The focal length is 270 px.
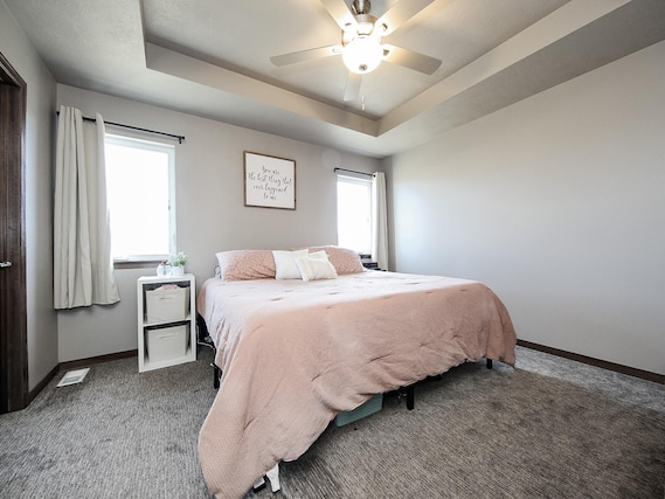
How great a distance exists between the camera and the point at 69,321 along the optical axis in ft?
8.09

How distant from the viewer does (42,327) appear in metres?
2.13

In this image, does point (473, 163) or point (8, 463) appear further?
point (473, 163)

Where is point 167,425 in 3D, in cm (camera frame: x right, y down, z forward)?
(-94, 102, 162)

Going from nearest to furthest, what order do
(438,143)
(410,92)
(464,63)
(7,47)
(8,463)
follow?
1. (8,463)
2. (7,47)
3. (464,63)
4. (410,92)
5. (438,143)

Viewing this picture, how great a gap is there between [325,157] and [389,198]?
1.21 meters

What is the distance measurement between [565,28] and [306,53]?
177 cm

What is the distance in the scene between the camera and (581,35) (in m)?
1.75

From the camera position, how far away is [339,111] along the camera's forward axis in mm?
3165

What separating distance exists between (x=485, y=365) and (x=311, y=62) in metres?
3.00

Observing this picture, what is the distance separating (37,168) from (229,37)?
1.71m

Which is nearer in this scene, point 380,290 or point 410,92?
point 380,290

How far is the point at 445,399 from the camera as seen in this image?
71.0 inches

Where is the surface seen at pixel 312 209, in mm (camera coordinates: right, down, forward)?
(-247, -543, 3713)

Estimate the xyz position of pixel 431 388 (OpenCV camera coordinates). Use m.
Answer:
(0.74, 1.03, 1.95)

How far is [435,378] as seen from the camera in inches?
81.6

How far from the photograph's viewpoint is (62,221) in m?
2.33

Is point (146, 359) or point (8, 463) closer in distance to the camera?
point (8, 463)

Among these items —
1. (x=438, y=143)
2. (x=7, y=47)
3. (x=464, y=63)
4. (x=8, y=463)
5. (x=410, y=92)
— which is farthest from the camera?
(x=438, y=143)

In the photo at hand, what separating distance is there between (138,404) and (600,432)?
2.77 metres

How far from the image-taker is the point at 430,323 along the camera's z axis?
177 cm

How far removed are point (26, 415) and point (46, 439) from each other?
403 mm

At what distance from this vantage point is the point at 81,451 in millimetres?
1440
